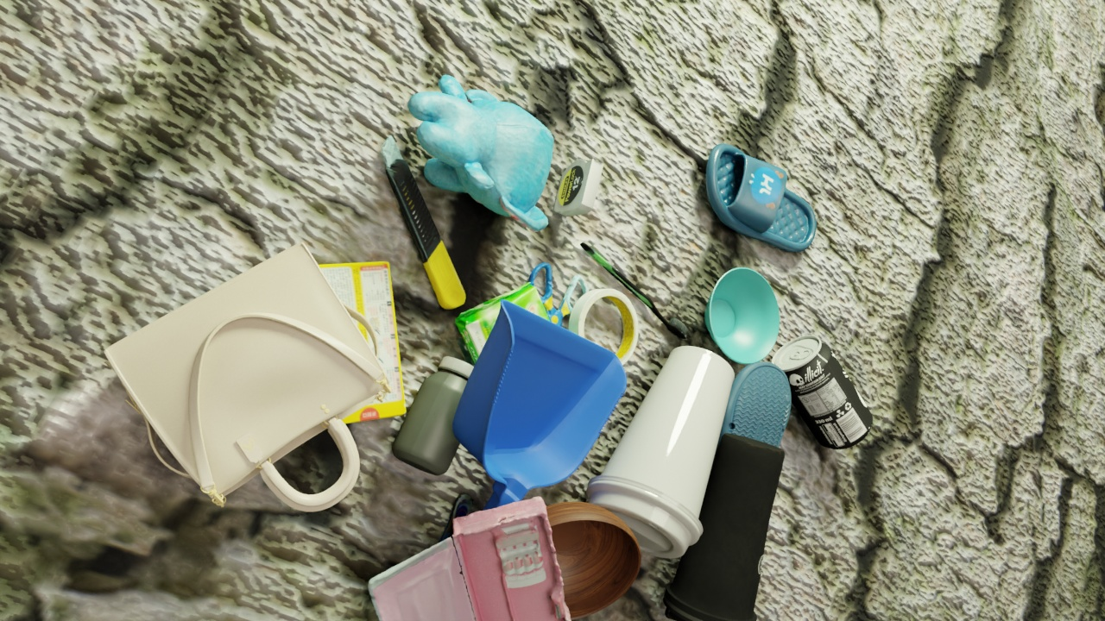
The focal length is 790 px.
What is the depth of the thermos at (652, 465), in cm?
89.6
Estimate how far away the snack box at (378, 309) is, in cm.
75.9
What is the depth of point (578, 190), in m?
0.878
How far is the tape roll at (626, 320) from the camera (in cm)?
91.0
